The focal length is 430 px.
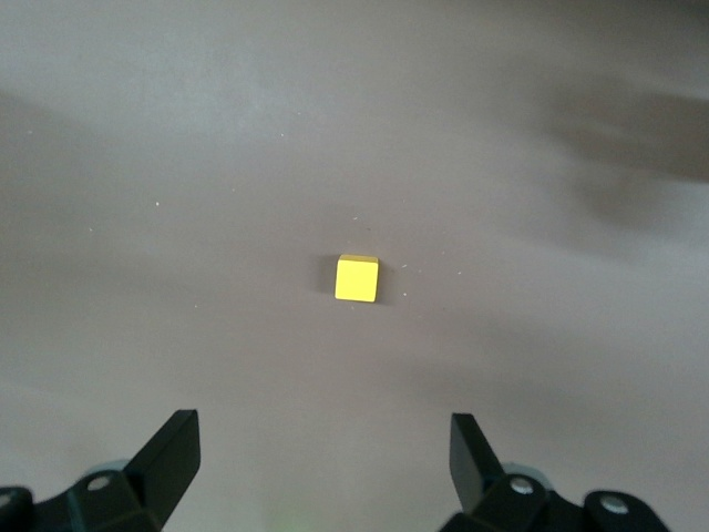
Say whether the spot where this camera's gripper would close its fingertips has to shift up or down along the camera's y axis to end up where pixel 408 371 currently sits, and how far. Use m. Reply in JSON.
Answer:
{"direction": "down", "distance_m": 0.085}

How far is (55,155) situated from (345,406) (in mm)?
518

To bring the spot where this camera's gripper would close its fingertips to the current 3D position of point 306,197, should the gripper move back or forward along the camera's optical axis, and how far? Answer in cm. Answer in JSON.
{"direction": "forward", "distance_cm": 39.5}

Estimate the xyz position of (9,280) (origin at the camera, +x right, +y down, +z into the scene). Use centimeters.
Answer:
(-49.1, 1.9, 59.9)

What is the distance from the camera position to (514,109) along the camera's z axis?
1.722 ft

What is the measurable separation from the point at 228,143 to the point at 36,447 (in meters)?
0.549

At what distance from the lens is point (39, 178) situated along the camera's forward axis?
0.571 metres

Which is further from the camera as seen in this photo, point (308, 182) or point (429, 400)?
point (429, 400)

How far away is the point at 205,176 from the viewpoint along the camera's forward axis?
1.836 ft

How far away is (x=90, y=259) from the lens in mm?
588

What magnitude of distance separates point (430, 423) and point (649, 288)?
1.129 ft

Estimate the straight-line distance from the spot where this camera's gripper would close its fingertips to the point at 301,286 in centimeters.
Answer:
42.3

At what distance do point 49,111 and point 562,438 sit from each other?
824mm

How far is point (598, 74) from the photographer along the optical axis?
512mm

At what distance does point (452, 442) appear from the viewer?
0.146 m

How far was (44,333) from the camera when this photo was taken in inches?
24.08

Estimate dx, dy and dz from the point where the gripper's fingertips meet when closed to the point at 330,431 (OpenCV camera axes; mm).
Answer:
(-28, 177, 454)

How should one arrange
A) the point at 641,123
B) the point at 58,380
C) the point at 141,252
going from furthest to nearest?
the point at 58,380, the point at 141,252, the point at 641,123

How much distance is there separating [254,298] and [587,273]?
0.445 metres

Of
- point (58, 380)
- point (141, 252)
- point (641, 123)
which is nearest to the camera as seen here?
point (641, 123)

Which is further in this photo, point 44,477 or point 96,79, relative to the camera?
point 44,477

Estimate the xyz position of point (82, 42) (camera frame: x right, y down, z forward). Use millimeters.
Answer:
(-347, -284, 536)

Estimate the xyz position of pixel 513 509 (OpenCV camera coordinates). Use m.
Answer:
(0.035, 0.055, 0.097)

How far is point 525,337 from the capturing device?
57.8 cm

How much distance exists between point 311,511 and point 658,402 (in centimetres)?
52.1

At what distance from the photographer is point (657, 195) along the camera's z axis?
534 millimetres
